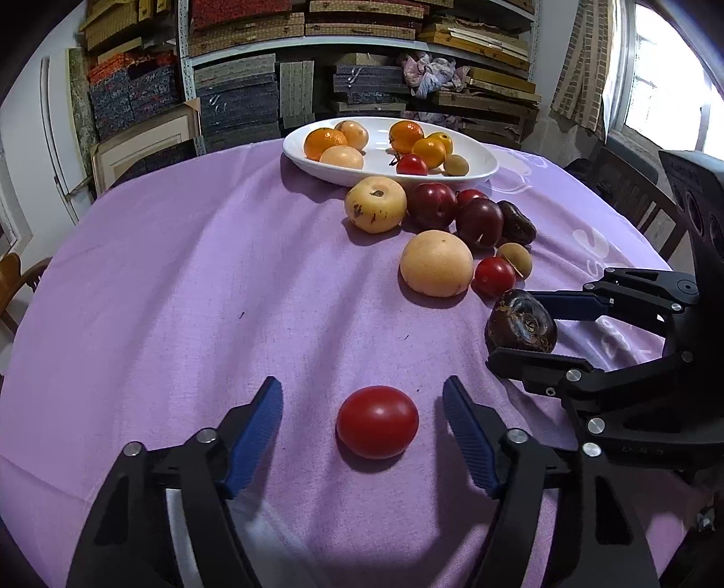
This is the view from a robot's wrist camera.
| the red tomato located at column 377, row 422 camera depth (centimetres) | 9.7 |
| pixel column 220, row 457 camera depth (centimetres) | 6.5 |
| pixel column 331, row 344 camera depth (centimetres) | 14.6 |
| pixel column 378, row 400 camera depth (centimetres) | 10.2 |
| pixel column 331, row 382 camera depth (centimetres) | 13.1 |
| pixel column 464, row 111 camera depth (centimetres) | 115.5 |
